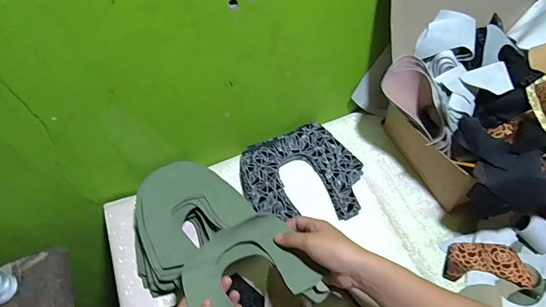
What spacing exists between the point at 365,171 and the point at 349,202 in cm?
7.1

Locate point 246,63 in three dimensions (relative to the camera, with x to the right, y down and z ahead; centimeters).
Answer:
(-3.5, -12.3, 54.4)

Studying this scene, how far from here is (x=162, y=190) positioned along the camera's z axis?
609 mm

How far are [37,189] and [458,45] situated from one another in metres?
0.674

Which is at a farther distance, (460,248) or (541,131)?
(460,248)

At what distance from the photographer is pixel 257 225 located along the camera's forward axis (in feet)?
1.594

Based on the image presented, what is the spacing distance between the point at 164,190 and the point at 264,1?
1.032 ft

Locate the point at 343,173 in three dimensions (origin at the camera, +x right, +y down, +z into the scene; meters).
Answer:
(0.119, 0.034, 0.640)

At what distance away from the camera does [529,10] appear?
61.3 centimetres

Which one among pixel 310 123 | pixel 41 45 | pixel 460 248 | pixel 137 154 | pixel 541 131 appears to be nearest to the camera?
pixel 41 45

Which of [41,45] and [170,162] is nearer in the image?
[41,45]

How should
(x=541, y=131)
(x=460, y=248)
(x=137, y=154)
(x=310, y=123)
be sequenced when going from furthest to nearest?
(x=310, y=123) → (x=137, y=154) → (x=460, y=248) → (x=541, y=131)

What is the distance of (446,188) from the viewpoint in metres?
0.562

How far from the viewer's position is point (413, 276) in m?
0.387

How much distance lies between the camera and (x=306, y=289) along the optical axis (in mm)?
440

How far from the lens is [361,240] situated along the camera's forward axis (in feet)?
1.949

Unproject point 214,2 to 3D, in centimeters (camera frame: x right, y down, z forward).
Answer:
(-6.5, -17.2, 46.0)

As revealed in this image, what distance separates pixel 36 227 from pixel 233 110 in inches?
15.31

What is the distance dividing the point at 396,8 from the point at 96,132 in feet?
1.449

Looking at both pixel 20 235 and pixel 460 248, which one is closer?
pixel 460 248

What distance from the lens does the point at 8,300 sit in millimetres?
598

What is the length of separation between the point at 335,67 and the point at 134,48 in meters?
0.298

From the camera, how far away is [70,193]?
632 mm
